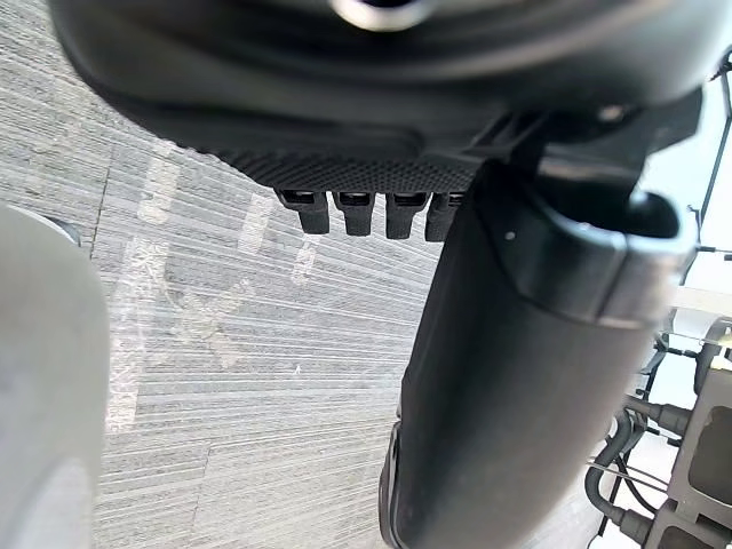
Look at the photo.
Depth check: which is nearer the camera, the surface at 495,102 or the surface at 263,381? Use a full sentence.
Depth-wise, of the surface at 495,102 and the surface at 263,381, the nearer is the surface at 495,102.

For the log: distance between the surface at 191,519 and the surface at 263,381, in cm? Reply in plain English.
Straight-line distance, the surface at 191,519 to the surface at 263,381: 30.0 cm.

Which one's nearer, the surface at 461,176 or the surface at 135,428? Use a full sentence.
From the camera's viewpoint, the closer of the surface at 461,176 and the surface at 135,428 is the surface at 461,176.

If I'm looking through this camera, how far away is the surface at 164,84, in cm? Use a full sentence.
The range from the camera to the surface at 164,84 is 4.1 cm.

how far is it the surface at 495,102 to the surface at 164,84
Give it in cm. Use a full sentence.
The estimated distance from the surface at 164,84 to the surface at 495,102 is 4.0 cm.

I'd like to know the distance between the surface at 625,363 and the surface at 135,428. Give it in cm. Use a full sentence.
The surface at 625,363 and the surface at 135,428 are 73.8 cm apart.

